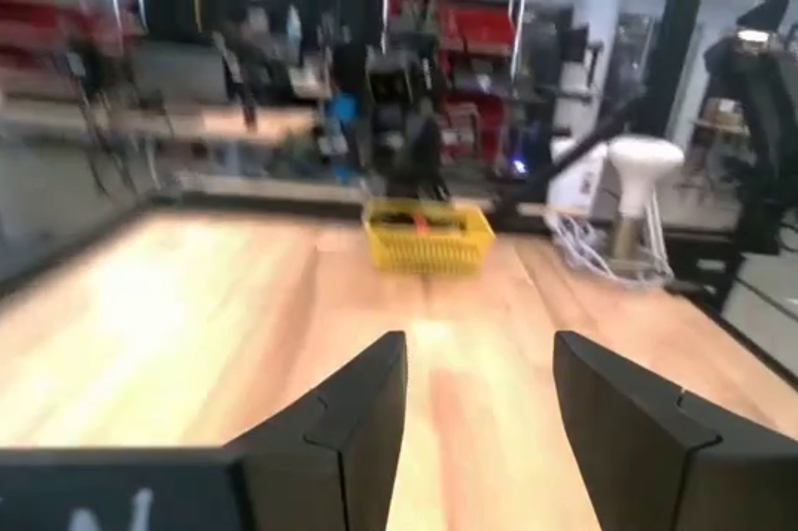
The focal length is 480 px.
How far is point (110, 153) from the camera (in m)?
1.94
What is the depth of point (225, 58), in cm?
223.2
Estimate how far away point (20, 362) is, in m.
0.36
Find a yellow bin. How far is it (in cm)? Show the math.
Pixel: (438, 250)
Opposite edges: (368, 236), (493, 236)
Size in pixels = 493 - 368 = 125 px
True size ≈ 14.7 cm
Distance from the camera = focal length * true size / size in pixels = 480 * 14.7 / 125 = 56.4 cm
